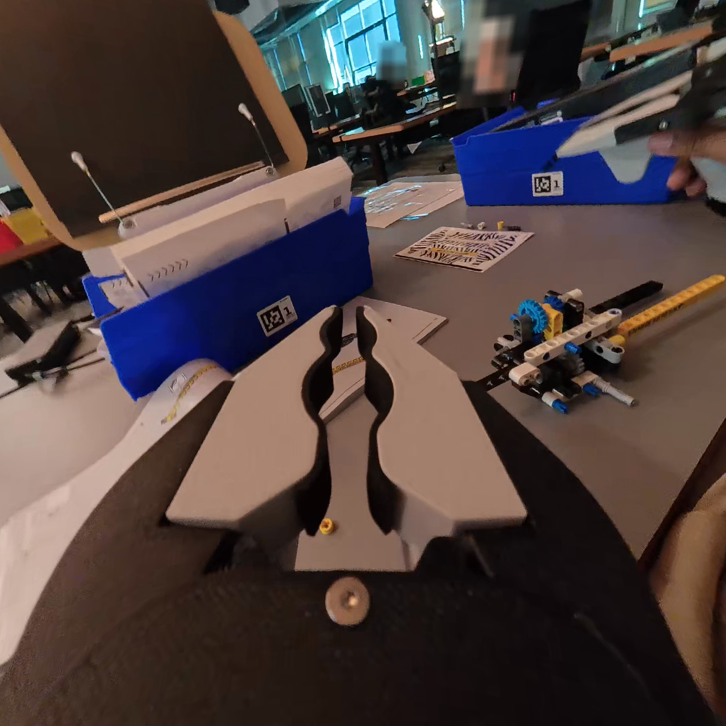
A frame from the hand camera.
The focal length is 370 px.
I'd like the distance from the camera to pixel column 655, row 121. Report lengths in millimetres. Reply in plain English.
The camera is separated from pixel column 655, row 121 by 271 mm.
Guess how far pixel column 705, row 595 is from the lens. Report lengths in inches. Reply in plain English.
Measured from the camera, pixel column 705, row 595 is 5.9 in away.
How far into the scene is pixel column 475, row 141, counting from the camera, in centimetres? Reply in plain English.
From the viewpoint of this photo, pixel column 475, row 141 is 52.0 cm away.
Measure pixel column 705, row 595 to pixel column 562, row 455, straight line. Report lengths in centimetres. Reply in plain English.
The distance from pixel column 705, row 595 to pixel column 562, row 455 is 7.6 cm.
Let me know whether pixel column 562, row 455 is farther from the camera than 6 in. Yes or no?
yes
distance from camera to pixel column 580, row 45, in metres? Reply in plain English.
In camera coordinates, pixel column 580, row 45 has a depth of 2.017 m.
